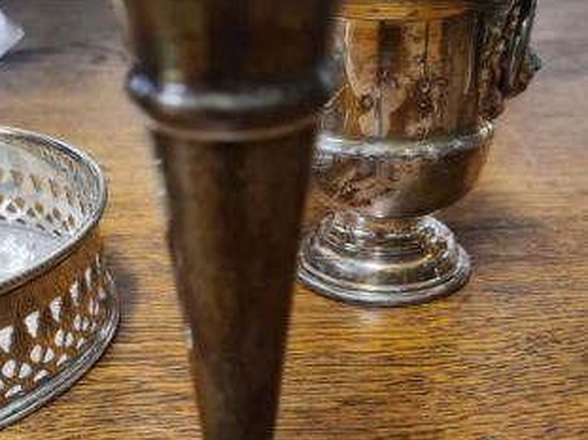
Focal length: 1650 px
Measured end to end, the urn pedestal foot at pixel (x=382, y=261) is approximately 48 millimetres.
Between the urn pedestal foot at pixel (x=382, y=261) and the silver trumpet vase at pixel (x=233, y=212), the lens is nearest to the silver trumpet vase.
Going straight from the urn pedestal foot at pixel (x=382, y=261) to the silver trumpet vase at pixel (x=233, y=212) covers 171 millimetres.
